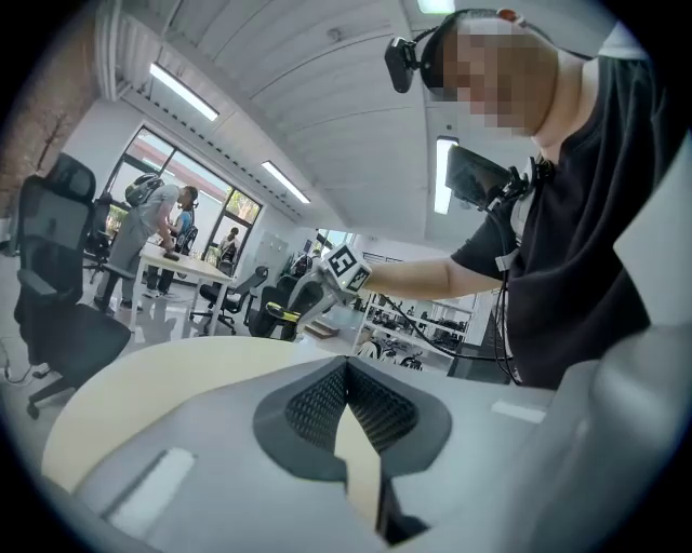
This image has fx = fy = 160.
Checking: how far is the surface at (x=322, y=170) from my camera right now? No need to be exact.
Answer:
257 cm
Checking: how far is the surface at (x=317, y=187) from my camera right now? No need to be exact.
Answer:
295 cm
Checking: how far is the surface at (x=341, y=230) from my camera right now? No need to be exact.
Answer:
440 cm
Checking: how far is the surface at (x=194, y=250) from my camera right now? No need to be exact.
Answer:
301 cm
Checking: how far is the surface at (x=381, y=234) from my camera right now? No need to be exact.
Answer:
395 cm
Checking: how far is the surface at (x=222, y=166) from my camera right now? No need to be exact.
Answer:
280 cm
